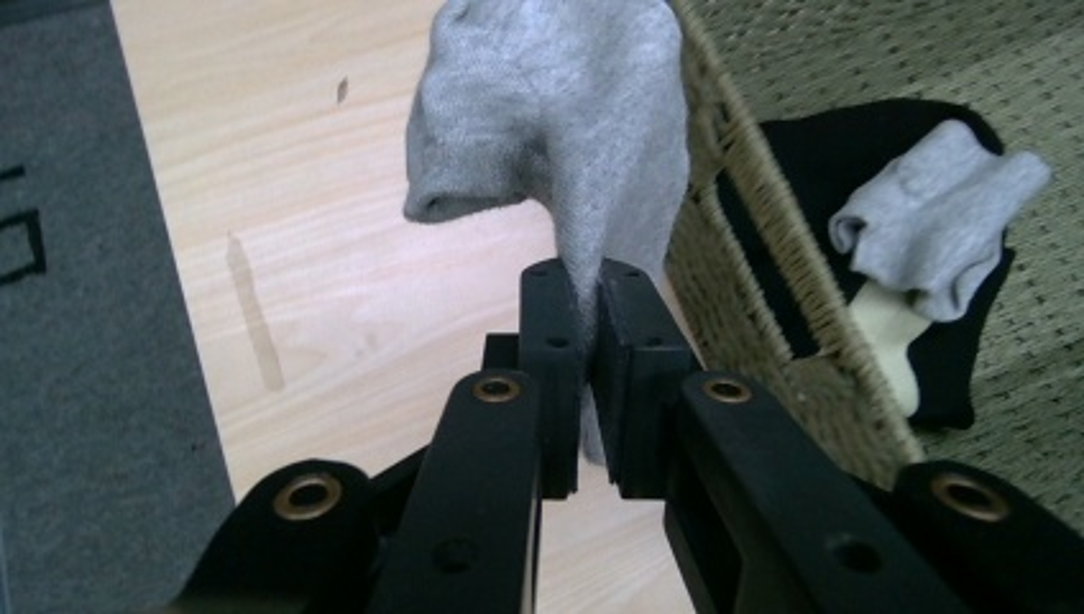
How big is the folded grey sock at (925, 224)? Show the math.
Actual size ≈ 7.8 cm
Edge pixels: (886, 285), (978, 143)
Apparent size = √((978 − 886)² + (285 − 143)²) = 169 px
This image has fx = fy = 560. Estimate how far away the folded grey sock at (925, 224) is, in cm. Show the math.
Depth = focal length × actual size ÷ apparent size = 560 × 7.8 ÷ 169 = 25.8 cm
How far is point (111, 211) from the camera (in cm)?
96.4
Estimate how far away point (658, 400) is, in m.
0.084
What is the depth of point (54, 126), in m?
1.000
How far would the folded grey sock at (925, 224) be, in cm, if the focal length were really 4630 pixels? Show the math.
Depth = focal length × actual size ÷ apparent size = 4630 × 7.8 ÷ 169 = 213.7 cm
